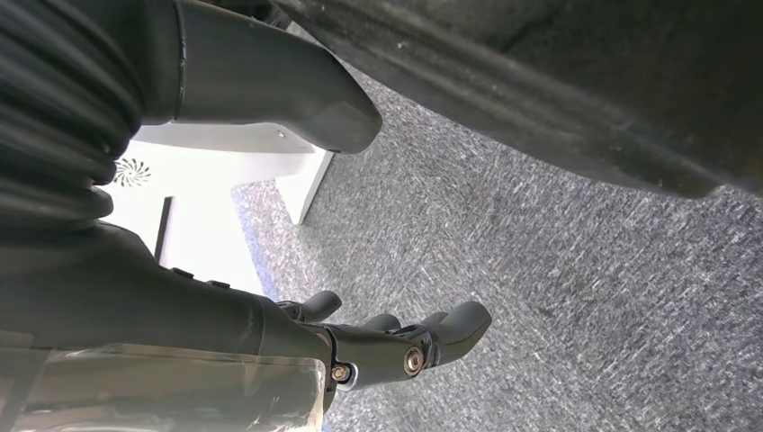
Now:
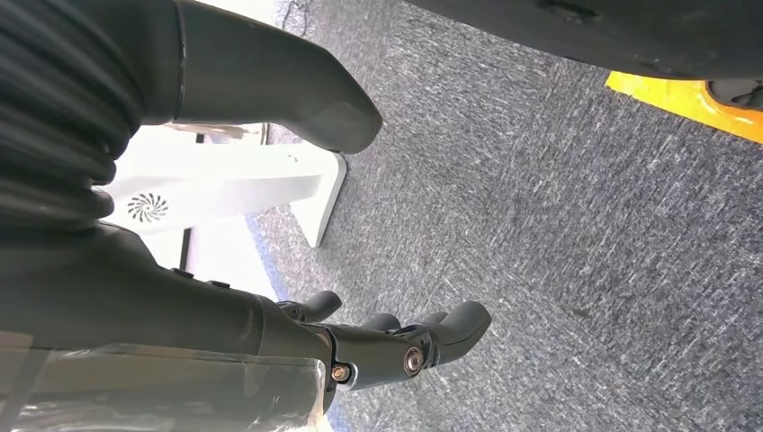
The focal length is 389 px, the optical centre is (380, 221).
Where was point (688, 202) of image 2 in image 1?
[654, 218]
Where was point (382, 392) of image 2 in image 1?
hidden
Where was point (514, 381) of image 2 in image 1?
[477, 370]
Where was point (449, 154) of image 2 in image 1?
[436, 146]
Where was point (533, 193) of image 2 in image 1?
[512, 194]
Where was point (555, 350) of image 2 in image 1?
[518, 344]
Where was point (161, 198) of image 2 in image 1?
[144, 164]
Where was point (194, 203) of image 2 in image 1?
[179, 172]
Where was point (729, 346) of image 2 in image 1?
[673, 353]
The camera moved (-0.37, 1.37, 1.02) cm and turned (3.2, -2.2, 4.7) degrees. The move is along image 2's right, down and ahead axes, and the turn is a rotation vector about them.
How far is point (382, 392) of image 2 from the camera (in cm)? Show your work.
In image 1: hidden, so can't triangulate
Depth by eye ≈ 76.1 cm
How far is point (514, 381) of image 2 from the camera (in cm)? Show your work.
In image 1: (477, 370)
Lens distortion: small
With the camera's turn undone = (477, 370) rotated by (-3.2, 2.2, -4.7) degrees = (509, 388)
Disparity in y = 388 - 381 = 7 px, too small to triangulate
Depth by eye ≈ 53.1 cm
